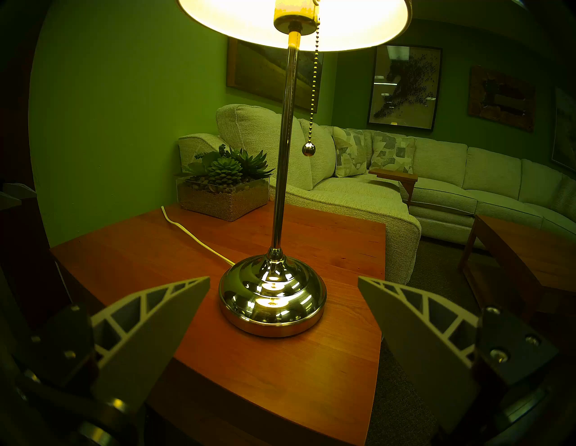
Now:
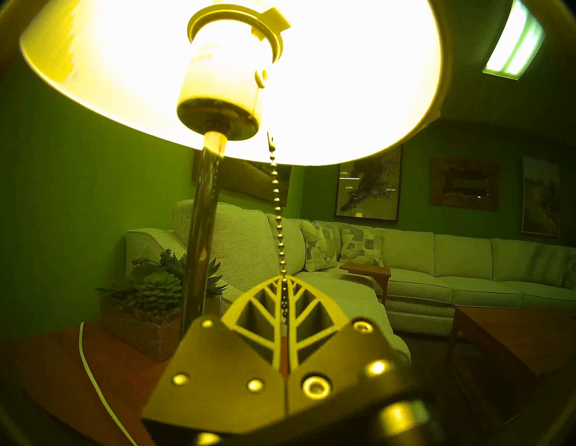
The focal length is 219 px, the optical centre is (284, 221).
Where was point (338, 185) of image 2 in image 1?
[372, 91]
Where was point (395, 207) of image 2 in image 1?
[431, 115]
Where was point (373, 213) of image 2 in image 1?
[408, 121]
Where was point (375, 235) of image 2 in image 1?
[408, 143]
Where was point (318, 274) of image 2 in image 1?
[348, 179]
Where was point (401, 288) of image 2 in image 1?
[427, 195]
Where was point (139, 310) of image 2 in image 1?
[212, 185]
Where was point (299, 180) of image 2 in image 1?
[330, 86]
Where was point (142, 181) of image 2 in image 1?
[184, 91]
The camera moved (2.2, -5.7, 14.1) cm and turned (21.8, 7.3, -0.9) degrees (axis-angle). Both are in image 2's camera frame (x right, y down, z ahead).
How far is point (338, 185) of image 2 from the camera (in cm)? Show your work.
In image 1: (372, 91)
Lens distortion: too large to triangulate
Depth by eye ≈ 287.3 cm
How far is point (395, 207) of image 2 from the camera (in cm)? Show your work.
In image 1: (431, 115)
Lens distortion: too large to triangulate
Depth by eye ≈ 260.8 cm
